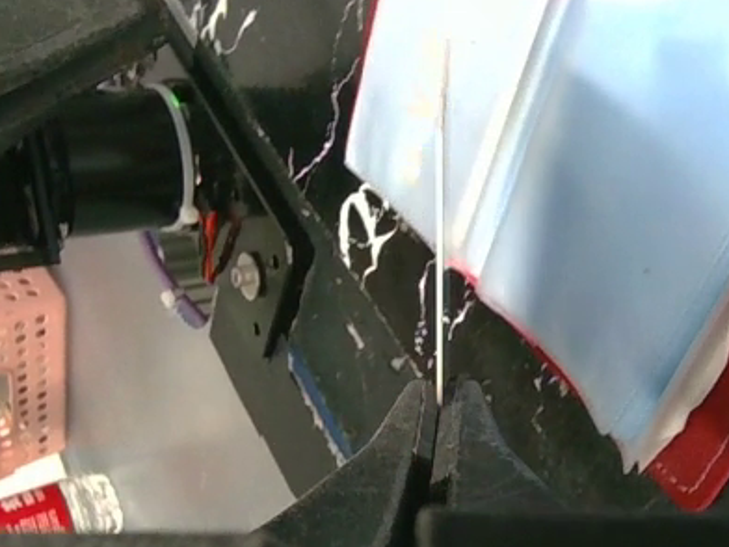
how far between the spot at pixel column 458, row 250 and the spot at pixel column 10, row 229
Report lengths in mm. 177 millimeters.
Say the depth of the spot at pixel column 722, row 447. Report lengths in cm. 15.4 centimeters.
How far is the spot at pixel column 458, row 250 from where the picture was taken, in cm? 21.5 centimeters.
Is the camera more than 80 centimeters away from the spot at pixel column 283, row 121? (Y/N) N.
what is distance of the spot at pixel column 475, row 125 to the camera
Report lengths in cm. 20.0 centimeters.
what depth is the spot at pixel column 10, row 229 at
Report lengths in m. 0.308 meters.
